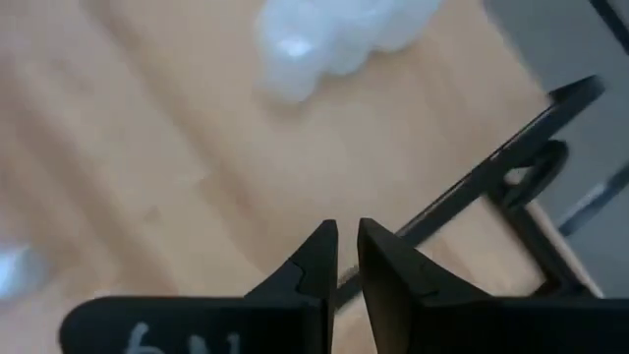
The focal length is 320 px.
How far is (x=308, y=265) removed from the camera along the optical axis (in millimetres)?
71

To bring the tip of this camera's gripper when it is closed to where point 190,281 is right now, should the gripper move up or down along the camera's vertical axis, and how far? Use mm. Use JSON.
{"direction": "down", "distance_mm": 83}

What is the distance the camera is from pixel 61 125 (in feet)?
1.01

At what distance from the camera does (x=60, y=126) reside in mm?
308

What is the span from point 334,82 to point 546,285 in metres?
0.33

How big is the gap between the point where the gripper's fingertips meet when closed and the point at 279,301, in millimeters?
76

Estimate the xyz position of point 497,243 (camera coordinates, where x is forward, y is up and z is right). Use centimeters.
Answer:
(35.0, -7.1, 19.6)

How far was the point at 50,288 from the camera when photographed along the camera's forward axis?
297 mm

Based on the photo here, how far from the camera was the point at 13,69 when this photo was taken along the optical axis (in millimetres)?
306

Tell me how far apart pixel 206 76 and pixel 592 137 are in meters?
1.56

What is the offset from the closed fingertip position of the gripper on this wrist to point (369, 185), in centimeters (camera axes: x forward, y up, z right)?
(23.1, 1.2, 4.2)

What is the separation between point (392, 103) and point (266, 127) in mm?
139

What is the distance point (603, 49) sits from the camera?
1.32 meters

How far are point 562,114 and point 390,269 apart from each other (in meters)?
0.16

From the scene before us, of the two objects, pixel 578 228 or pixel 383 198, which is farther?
pixel 578 228

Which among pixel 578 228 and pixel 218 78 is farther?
pixel 578 228

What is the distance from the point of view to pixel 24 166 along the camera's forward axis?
30.1 centimetres

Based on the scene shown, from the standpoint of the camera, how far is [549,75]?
4.219ft

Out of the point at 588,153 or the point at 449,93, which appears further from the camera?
the point at 588,153

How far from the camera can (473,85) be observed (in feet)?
1.19

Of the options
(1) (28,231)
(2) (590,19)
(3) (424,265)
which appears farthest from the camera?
(2) (590,19)

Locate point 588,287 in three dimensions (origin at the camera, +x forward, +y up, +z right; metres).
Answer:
(0.354, -0.122, 0.301)

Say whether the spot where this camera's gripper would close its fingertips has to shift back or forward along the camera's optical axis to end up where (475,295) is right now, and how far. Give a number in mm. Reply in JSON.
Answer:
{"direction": "back", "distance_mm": 51}

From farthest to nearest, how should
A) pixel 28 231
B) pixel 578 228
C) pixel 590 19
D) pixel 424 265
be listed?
pixel 590 19 > pixel 578 228 > pixel 28 231 > pixel 424 265

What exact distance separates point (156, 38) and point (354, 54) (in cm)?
20.4

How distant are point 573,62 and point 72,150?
1.69m

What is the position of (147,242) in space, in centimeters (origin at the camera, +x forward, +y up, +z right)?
(31.0, -6.2, -16.9)
